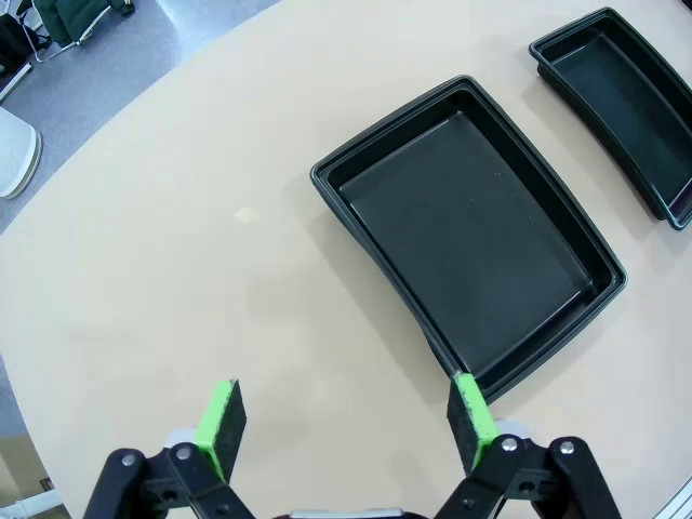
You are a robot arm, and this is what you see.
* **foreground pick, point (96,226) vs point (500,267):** Point (500,267).
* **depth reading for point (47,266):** 0.30 m.
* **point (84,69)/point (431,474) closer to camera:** Point (431,474).
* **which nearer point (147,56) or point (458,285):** Point (458,285).
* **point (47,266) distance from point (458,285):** 0.37 m.
